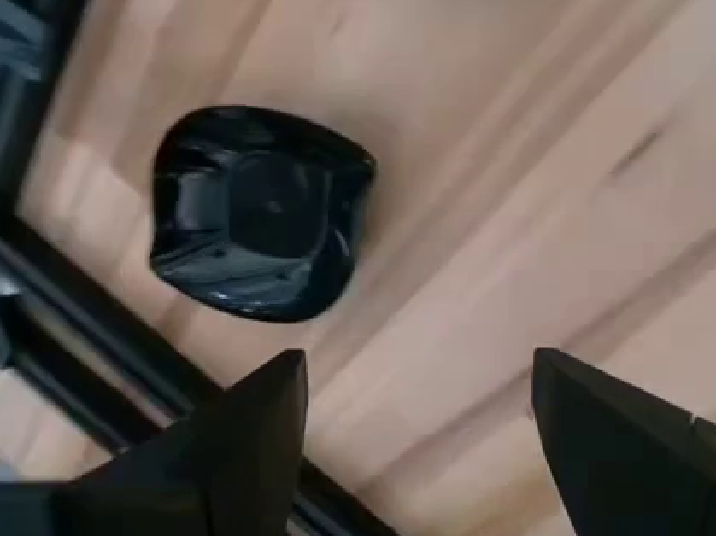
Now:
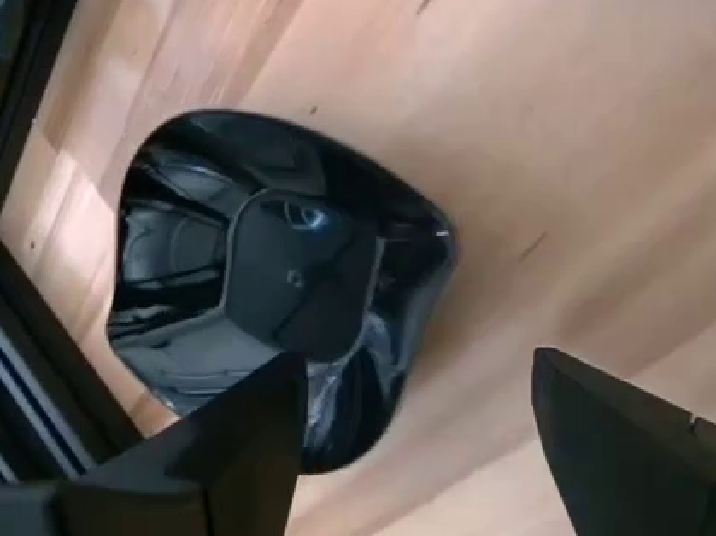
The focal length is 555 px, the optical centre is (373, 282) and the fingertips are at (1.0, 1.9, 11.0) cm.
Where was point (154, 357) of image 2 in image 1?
[193, 270]
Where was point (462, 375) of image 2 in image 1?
[389, 246]
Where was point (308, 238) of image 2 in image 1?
[281, 180]
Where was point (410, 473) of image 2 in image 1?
[366, 313]
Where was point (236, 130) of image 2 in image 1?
[237, 118]
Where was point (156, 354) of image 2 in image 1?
[194, 267]
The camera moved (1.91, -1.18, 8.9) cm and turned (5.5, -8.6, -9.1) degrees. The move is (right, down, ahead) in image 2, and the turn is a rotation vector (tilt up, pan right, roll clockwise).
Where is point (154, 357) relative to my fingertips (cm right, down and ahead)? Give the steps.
Same point in image 1: (193, 270)
Lens distortion: small
With the camera's turn undone = (193, 270) rotated by (-5.5, 8.6, 9.1) degrees = (281, 302)
Parallax in x = 281 - 154 = 127 px
Pixels from centre = 281 - 373 = -92 px
Depth = (focal length × move right - pixels from centre × move ahead) / parallax = (555 × 1.91 - (-92) × 8.9) / 127 = (1060.05 - (-818.8)) / 127 = 1878.85 / 127 = 14.8 cm
Right of the camera = (x - centre x) × depth / focal length = (154 - 373) × 14.8 / 555 = -5.8 cm
Down from the camera = (y - centre y) × depth / focal length = (357 - 282) × 14.8 / 555 = 2.0 cm
Offset = (right, down, depth) - fingertips = (-5.8, 2.0, 14.8) - (1.0, 1.9, 11.0) = (-6.8, 0.1, 3.8) cm
Is that point where the fingertips would close? no
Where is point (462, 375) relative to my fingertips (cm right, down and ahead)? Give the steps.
Same point in image 1: (389, 246)
Lens distortion: small
With the camera's turn undone = (389, 246) rotated by (-5.5, 8.6, 9.1) degrees = (474, 309)
Parallax in y = 309 - 375 = -66 px
Pixels from centre = 309 - 282 = 27 px
Depth = (focal length × move down - pixels from centre × move ahead) / parallax = (555 × (-1.18) - 27 × 8.9) / (-66) = (-654.9 - 240.3) / (-66) = -895.2 / (-66) = 13.6 cm
Right of the camera = (x - centre x) × depth / focal length = (462 - 373) × 13.6 / 555 = 2.2 cm
Down from the camera = (y - centre y) × depth / focal length = (375 - 282) × 13.6 / 555 = 2.3 cm
Offset = (right, down, depth) - fingertips = (2.2, 2.3, 13.6) - (1.0, 1.9, 11.0) = (1.2, 0.4, 2.6) cm
Is that point where the fingertips would close? no
